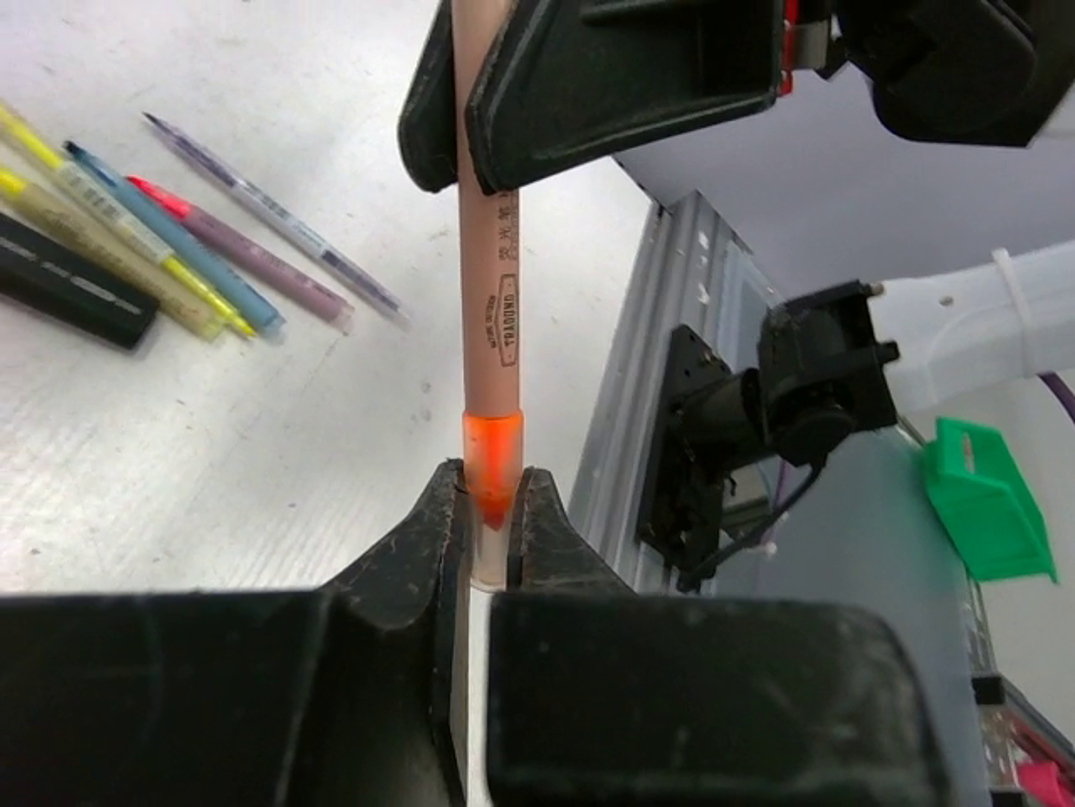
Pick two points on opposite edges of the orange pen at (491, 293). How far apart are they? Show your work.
Physical span ~ 1.1 cm
Edge pixels: (463, 294), (518, 293)
Span in pixels = sqrt((518 - 463)**2 + (294 - 293)**2) = 55 px
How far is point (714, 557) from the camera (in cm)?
42.5
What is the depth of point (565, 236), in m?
0.48
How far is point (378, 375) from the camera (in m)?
0.32
